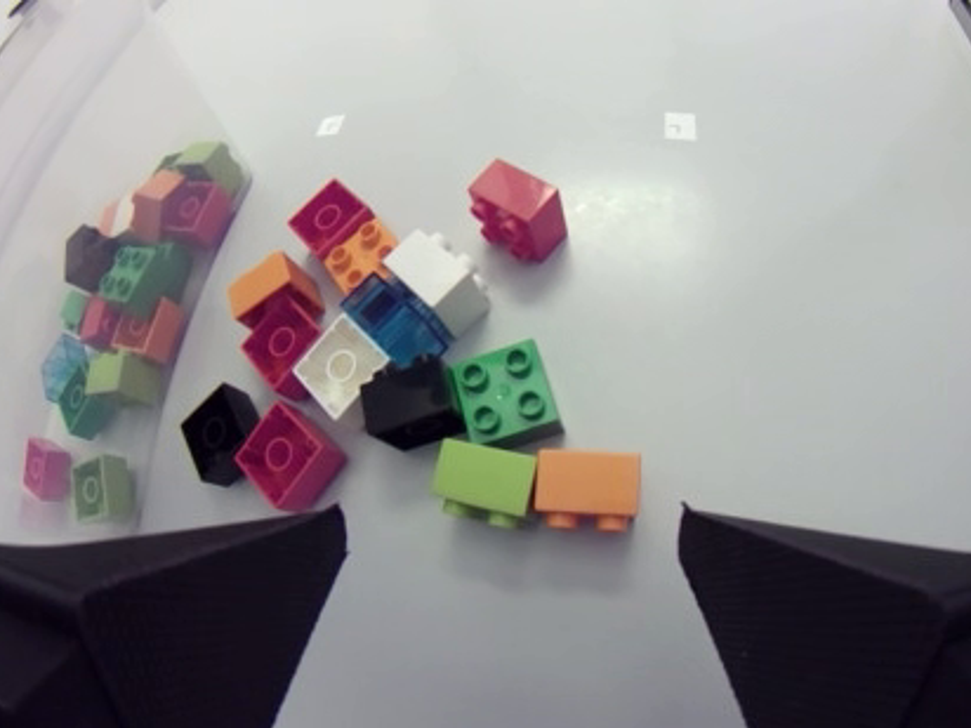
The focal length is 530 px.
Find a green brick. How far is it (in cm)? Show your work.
Position in the image: (481, 474)
Edge pixels: (433, 473), (528, 493)
Apparent size = √((528 − 433)² + (493 − 473)²) = 97 px
Actual size ≈ 3.1 cm
Depth = focal length × actual size / apparent size = 530 × 3.1 / 97 = 16.9 cm
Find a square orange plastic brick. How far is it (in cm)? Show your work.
Position in the image: (588, 479)
Edge pixels: (535, 488), (637, 493)
Apparent size = √((637 − 535)² + (493 − 488)²) = 102 px
Actual size ≈ 3.1 cm
Depth = focal length × actual size / apparent size = 530 × 3.1 / 102 = 16.1 cm
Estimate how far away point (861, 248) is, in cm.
19.1
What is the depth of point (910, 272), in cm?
18.3
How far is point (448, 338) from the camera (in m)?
0.212
